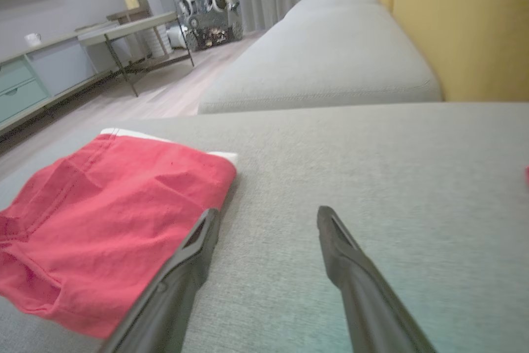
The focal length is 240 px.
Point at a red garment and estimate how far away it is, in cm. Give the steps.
Pixel: (97, 214)
Edge pixels: (16, 307), (162, 141)
Span in the image = √((162 − 16)² + (307 − 141)²) = 221 px
True span ≈ 15.5 cm
Depth = focal length × true span ÷ span in the image = 240 × 15.5 ÷ 221 = 16.8 cm
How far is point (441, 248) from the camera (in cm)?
15.7
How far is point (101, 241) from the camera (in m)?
0.165
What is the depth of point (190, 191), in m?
0.190
